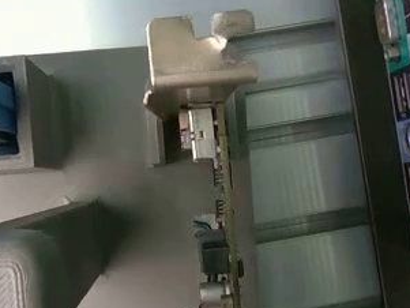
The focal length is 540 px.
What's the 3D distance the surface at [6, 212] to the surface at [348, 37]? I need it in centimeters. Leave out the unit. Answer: 15.3
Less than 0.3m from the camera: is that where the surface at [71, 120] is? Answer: Yes
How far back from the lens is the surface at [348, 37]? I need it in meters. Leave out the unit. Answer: 0.213
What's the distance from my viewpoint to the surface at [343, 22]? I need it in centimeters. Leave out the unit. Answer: 21.3
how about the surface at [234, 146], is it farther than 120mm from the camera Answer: Yes
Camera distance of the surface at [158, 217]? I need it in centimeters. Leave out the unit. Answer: 22.0
